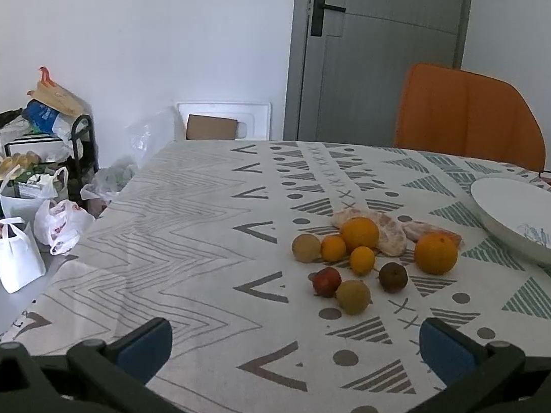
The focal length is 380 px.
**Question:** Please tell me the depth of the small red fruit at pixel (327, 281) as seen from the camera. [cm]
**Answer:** 31 cm.

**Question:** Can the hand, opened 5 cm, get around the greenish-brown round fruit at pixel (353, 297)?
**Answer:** Yes.

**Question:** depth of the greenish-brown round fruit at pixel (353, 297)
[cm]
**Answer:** 30 cm.

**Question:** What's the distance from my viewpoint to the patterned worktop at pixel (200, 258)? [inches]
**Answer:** 13 in.

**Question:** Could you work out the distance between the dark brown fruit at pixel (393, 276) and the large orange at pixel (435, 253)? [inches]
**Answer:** 2 in.

